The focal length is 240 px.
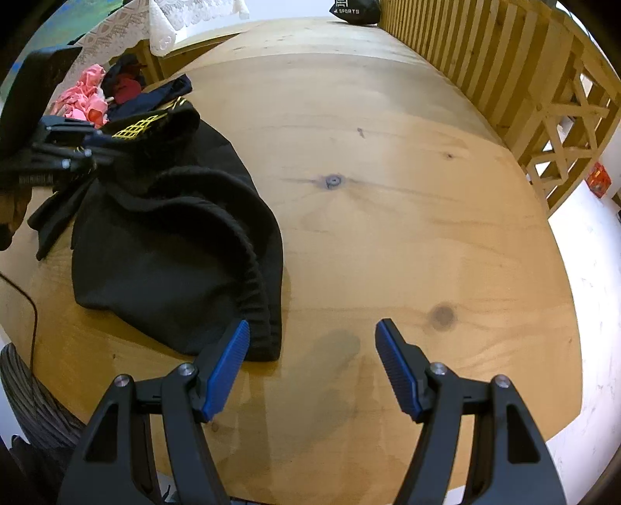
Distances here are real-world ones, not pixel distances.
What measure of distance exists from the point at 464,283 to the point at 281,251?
135 mm

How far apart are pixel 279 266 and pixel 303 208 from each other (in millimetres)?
56

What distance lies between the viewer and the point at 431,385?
0.07 metres

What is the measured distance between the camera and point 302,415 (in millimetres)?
117

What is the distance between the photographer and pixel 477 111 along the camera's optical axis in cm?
28.7

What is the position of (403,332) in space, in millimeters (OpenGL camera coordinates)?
(57, -46, -138)

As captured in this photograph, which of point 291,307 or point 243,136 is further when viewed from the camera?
point 243,136

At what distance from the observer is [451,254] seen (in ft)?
0.53

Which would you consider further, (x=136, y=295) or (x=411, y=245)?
(x=411, y=245)

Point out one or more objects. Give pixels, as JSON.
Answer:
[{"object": "cable", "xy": [28, 298]}, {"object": "wooden slatted railing", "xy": [485, 66]}]

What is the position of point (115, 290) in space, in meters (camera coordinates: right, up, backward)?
(-0.141, -0.023, -0.128)

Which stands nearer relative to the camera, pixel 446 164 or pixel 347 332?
pixel 347 332

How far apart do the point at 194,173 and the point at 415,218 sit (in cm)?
17.0

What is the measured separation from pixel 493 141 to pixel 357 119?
21.3cm

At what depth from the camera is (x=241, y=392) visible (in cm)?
12.3

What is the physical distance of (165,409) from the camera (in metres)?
0.05

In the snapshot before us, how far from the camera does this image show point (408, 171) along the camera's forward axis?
0.20 metres

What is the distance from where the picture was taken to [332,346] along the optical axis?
136 millimetres
